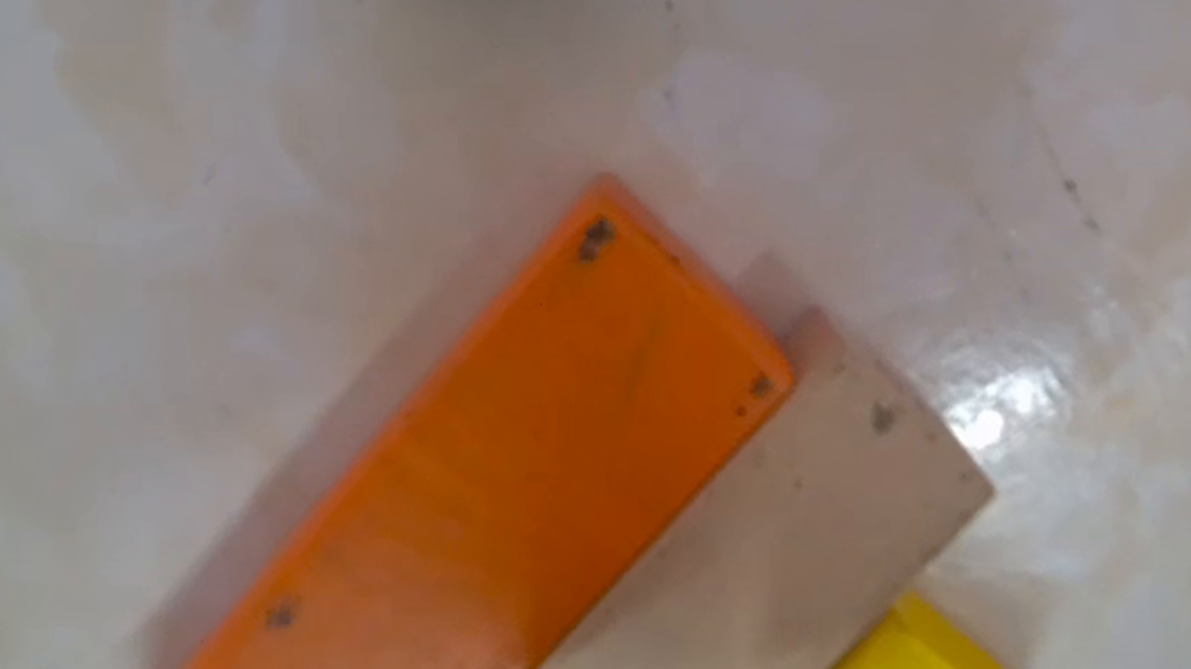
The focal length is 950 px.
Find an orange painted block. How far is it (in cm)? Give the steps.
Position in the image: (596, 397)
Edge pixels: (344, 477), (550, 653)
Size in the image = sqrt((550 - 344)**2 + (653 - 477)**2) = 271 px
Actual size ~ 2.9 cm
Distance from the camera = focal length * actual size / size in the image = 950 * 2.9 / 271 = 10.2 cm
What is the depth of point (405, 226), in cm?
11.1
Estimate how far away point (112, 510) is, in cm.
11.8
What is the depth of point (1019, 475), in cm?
11.7
